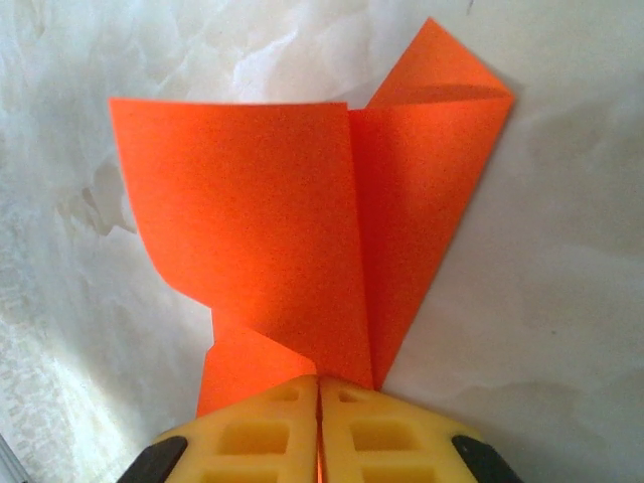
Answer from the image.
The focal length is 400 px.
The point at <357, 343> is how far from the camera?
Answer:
0.08 metres
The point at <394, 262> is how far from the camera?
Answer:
0.07 metres
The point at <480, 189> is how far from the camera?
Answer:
0.06 metres
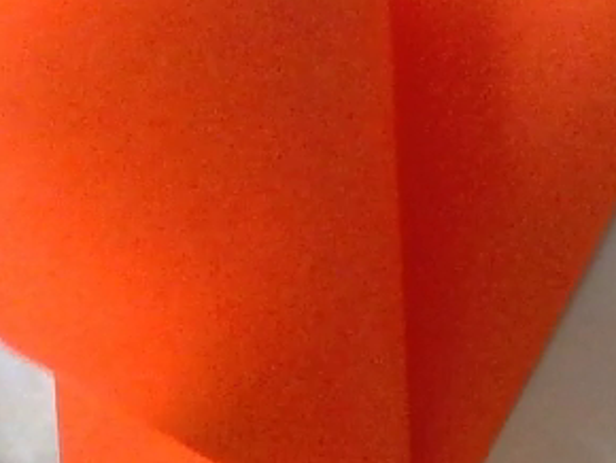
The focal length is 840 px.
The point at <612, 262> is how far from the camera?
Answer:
0.07 metres
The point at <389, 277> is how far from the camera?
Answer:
0.08 metres
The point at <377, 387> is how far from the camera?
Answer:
0.08 metres
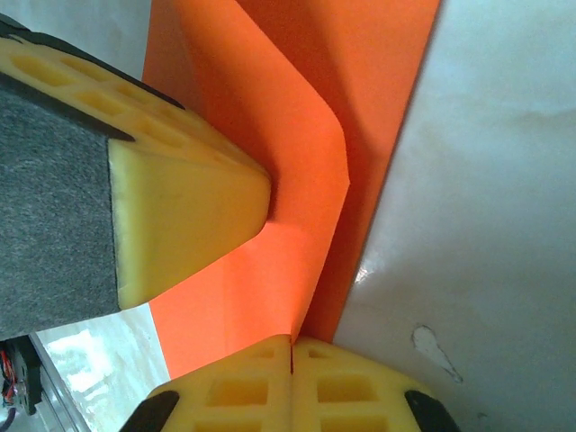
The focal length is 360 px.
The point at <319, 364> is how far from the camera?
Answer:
0.07 metres
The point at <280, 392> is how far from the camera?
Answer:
0.06 metres
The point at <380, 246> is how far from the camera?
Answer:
0.07 metres
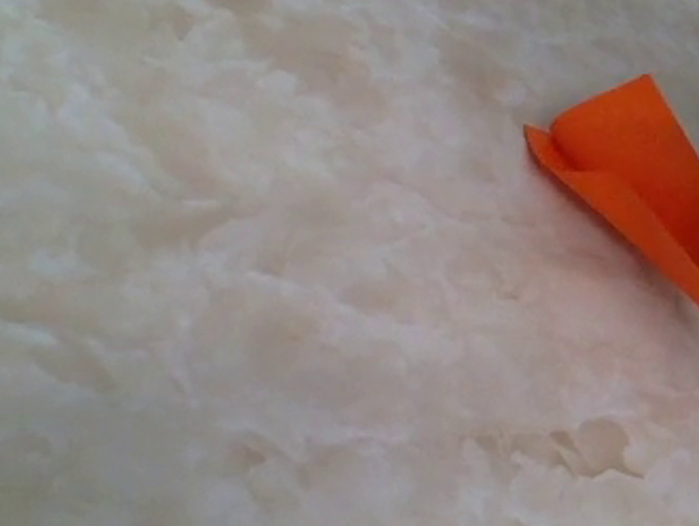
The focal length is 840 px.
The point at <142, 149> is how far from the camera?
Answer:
0.35 metres
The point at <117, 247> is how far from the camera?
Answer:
0.32 metres
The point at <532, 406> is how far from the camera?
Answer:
0.34 metres
